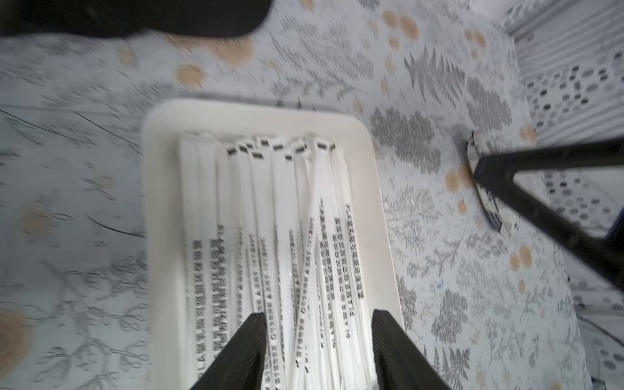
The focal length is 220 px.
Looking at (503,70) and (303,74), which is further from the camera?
(503,70)

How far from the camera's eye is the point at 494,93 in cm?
43.9

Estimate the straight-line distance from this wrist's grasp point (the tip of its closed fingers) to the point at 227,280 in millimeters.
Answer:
103

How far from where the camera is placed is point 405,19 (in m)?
0.347

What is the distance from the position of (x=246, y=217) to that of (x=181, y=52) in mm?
150

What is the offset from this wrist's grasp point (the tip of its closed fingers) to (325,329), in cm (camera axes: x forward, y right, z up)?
(10.4, 0.9, -6.3)

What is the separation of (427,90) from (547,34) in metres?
0.465

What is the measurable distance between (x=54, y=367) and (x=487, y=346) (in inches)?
17.34

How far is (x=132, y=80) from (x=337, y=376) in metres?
0.289

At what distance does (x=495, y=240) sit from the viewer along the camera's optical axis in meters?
0.351

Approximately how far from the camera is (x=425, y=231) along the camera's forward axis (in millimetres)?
288

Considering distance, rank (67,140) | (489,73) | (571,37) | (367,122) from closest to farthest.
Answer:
(67,140) < (367,122) < (489,73) < (571,37)

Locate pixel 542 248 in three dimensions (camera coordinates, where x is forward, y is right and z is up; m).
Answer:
(0.415, 0.433, -0.094)

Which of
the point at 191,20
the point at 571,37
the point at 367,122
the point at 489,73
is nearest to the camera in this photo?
the point at 191,20

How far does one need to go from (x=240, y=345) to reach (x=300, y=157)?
16.7cm

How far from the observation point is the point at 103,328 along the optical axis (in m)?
0.145

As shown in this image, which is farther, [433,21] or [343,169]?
[433,21]

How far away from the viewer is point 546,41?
0.521 meters

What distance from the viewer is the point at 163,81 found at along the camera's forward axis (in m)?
0.185

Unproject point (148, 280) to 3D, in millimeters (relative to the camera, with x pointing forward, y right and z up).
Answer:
(159, -121, -57)

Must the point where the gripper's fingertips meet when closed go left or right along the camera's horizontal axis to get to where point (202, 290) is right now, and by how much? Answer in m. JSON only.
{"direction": "left", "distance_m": 0.083}

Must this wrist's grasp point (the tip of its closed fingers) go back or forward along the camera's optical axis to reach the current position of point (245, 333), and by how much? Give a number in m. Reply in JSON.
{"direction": "back", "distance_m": 0.017}

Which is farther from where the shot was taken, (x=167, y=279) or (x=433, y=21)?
(x=433, y=21)

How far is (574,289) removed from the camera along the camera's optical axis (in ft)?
1.456

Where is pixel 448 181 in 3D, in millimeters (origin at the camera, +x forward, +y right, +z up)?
(325, 198, 20)

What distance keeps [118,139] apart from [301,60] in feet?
0.618

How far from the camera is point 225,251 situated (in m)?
0.175
